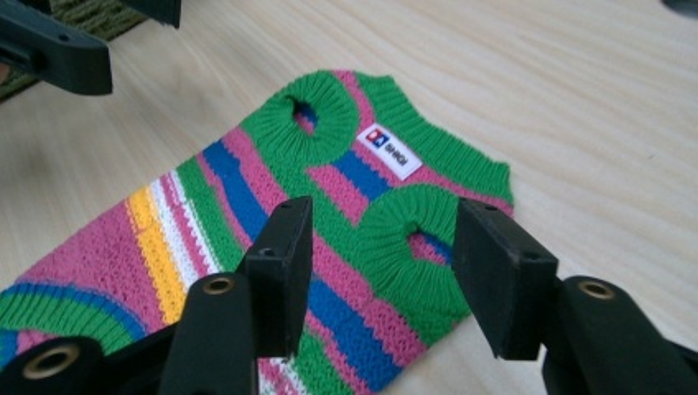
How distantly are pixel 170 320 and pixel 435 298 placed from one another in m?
0.122

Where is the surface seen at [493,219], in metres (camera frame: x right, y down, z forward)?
(0.035, 0.005, 0.087)

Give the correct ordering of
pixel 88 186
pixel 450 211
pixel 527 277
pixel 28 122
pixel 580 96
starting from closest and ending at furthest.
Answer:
1. pixel 527 277
2. pixel 450 211
3. pixel 580 96
4. pixel 88 186
5. pixel 28 122

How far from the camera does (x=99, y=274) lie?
0.182m

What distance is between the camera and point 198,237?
0.610 feet

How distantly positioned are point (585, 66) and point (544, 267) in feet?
0.629

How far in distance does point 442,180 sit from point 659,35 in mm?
164

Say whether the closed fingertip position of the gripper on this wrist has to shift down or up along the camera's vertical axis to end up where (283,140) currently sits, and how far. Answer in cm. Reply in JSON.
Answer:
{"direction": "up", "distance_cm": 3.8}

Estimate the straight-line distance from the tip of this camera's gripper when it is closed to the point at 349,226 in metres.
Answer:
0.062

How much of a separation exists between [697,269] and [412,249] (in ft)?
0.380

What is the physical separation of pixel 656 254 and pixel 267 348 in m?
0.168

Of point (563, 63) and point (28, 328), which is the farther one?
point (563, 63)

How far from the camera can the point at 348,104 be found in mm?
210

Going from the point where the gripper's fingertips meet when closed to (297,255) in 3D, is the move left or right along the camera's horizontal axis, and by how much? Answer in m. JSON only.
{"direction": "left", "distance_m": 0.020}

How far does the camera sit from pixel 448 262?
16.0 cm

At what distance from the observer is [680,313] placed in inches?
5.52

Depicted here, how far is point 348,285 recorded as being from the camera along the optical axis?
0.159 meters

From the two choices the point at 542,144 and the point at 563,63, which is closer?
the point at 542,144

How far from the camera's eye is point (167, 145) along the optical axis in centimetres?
23.2

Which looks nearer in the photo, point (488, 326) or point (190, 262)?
point (488, 326)

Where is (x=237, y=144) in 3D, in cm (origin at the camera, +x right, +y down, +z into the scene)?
(-6.4, -3.1, 20.8)

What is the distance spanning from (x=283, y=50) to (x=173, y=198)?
131mm

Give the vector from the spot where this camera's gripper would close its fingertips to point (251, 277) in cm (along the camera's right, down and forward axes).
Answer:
(-2.8, 0.9, -4.2)

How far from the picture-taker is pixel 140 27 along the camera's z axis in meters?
0.305

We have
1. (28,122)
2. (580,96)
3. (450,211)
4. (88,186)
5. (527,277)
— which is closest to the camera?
(527,277)

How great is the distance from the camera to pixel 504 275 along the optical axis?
0.244 feet

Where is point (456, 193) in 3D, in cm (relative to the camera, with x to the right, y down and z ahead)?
(5.2, -0.2, 17.3)
